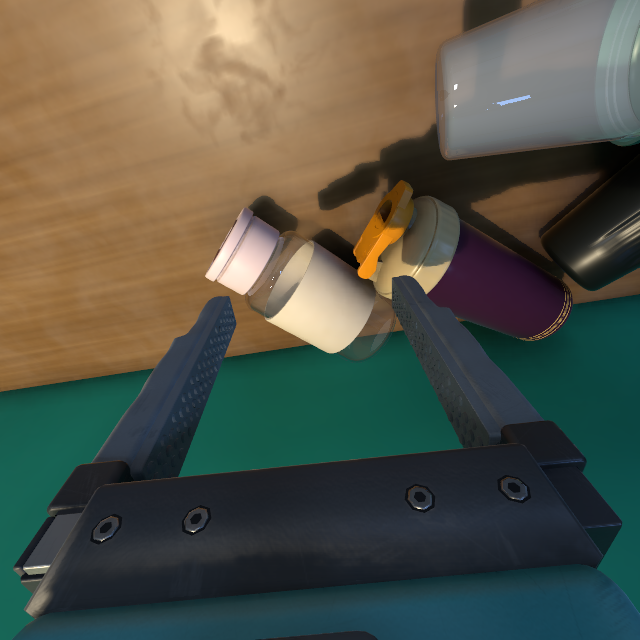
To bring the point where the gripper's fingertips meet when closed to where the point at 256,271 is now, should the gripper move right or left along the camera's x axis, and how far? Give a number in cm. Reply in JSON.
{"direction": "left", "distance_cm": 4.8}

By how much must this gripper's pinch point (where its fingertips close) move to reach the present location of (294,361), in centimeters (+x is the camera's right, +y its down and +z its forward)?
(-2.8, 6.2, 24.9)

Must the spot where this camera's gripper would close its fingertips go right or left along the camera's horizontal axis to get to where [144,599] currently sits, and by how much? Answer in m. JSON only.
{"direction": "left", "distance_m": 0.020}

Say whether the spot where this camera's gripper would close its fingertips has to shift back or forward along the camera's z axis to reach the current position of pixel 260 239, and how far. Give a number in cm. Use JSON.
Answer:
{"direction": "forward", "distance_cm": 10.0}

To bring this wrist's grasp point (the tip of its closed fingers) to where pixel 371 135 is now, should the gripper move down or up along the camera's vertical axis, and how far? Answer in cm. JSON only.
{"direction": "up", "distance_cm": 14.1}

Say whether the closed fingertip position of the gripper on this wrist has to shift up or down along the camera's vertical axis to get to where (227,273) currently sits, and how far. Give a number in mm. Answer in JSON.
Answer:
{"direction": "up", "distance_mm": 28}

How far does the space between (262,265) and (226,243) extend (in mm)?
33

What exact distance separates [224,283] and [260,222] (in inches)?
2.38

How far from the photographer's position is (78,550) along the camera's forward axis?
5.2 cm

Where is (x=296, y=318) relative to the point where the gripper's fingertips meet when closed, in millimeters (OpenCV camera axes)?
(-16, 8, 118)

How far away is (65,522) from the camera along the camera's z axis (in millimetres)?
65

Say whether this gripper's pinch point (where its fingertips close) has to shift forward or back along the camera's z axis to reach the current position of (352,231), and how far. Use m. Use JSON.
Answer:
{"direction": "forward", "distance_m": 0.156}

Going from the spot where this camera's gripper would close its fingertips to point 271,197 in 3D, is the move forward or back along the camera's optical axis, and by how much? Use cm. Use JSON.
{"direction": "forward", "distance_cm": 13.7}

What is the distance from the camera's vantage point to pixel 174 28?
229mm

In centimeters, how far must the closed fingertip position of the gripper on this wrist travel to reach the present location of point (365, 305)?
13.7

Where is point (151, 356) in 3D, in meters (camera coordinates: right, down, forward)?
(-0.232, 0.050, 0.452)

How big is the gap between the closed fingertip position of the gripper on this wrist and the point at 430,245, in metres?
0.122

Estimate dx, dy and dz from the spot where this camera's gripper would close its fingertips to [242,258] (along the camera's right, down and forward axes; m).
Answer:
(-0.058, -0.040, 0.095)

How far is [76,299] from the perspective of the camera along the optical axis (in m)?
0.390

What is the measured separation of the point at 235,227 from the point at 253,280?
1.73 inches
